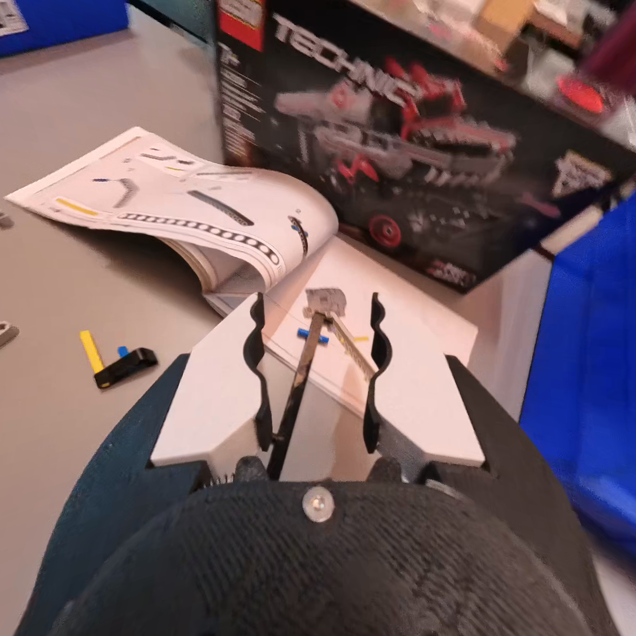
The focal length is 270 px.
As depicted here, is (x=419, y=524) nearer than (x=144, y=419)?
Yes

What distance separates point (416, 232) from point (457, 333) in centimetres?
9.5

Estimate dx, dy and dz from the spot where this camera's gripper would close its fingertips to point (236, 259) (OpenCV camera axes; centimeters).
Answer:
(-5.4, -2.4, 2.4)

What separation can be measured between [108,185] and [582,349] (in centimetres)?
38.9

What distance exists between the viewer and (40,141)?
222 mm

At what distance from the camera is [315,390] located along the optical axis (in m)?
0.186

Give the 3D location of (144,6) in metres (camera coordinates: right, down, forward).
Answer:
(-0.229, -0.411, 0.353)

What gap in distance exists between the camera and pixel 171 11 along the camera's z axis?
35.6cm

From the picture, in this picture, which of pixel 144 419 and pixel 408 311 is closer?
pixel 144 419

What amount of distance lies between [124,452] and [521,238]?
24.8 centimetres

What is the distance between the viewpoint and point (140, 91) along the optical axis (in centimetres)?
27.7

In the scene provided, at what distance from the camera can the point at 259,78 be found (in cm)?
17.9

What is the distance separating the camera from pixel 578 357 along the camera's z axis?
196 millimetres

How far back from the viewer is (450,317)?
24.1 cm

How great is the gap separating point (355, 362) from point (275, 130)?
0.186 meters

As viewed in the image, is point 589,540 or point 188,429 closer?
point 188,429

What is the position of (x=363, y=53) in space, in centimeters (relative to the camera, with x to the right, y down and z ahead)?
(2.5, -14.7, 14.8)

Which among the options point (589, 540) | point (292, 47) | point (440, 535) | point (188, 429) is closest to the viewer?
point (440, 535)

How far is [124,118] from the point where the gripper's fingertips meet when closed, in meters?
0.276

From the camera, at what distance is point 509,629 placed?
0.121 feet

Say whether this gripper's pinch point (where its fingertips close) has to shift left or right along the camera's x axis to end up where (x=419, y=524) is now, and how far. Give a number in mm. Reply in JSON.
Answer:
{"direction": "right", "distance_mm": 18}

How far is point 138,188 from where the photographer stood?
0.218m

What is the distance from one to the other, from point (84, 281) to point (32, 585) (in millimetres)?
161

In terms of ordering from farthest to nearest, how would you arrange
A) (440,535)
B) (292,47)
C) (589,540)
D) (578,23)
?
(578,23)
(589,540)
(292,47)
(440,535)

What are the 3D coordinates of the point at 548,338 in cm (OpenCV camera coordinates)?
(20.8, 1.8, 24.1)

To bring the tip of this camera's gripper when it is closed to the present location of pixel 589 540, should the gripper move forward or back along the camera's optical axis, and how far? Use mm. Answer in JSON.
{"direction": "forward", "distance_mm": 32}

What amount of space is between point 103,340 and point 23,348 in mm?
40
